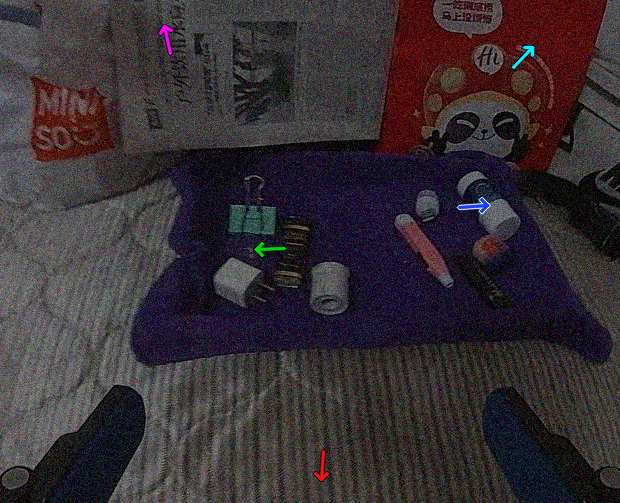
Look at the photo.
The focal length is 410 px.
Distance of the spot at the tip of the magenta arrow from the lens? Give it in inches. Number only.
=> 12.7
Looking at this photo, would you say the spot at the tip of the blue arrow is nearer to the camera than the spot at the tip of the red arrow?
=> no
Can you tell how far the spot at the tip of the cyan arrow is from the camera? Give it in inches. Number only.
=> 13.8
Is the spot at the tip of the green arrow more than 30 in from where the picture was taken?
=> no
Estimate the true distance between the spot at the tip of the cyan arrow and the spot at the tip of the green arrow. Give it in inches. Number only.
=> 14.0
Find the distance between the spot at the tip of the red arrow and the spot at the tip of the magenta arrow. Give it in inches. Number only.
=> 15.5
